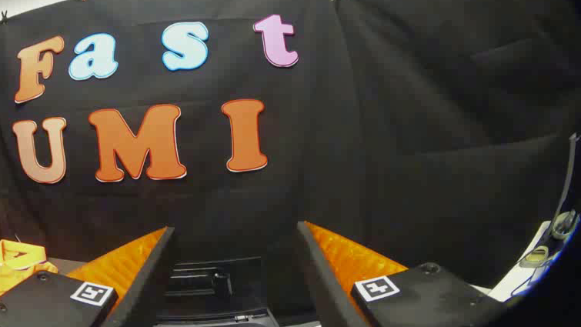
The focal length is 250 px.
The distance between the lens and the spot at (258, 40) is 94.1 cm.
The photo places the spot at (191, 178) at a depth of 89.4 cm.
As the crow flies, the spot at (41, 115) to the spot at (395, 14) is 165.9 cm.
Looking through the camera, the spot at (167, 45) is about 79.9 cm away.
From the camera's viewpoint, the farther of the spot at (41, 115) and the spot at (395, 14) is the spot at (395, 14).
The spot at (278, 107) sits 99.8 cm from the camera.
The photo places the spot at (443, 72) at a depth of 79.2 cm.
